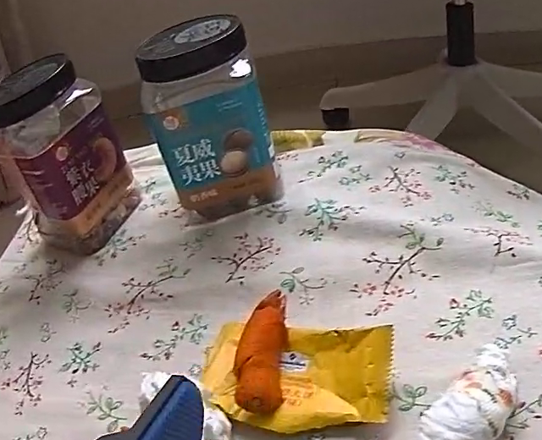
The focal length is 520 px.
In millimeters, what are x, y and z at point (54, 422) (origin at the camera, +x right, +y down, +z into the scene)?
(-162, 138, 333)

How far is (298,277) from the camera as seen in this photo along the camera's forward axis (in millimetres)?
381

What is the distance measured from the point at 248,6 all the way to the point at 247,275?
996mm

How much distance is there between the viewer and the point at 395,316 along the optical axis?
0.34 meters

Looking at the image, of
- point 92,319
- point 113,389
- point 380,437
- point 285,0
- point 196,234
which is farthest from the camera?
point 285,0

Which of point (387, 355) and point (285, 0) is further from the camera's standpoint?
point (285, 0)

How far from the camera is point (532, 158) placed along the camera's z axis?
84.6 centimetres

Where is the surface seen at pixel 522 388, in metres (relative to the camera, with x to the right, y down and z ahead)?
(0.142, 0.099, 0.265)

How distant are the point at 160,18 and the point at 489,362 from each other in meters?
1.22

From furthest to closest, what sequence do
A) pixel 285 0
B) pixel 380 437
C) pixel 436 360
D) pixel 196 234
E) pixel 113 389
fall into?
pixel 285 0 > pixel 196 234 > pixel 113 389 > pixel 436 360 > pixel 380 437

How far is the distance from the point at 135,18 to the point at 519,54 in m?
0.99

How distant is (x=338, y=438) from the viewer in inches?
10.90

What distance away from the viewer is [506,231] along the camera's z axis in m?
0.39

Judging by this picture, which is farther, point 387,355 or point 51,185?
point 51,185

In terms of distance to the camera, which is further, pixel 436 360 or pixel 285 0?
pixel 285 0

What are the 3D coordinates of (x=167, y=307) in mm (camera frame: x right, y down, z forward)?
(-82, 66, 395)

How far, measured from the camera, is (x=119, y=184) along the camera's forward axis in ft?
1.62

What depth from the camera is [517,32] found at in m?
1.15

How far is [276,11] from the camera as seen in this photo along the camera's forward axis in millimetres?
1217

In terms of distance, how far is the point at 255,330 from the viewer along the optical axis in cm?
32.1

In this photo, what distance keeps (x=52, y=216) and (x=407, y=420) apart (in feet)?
1.16

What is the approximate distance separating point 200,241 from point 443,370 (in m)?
0.23

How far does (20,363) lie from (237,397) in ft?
0.70
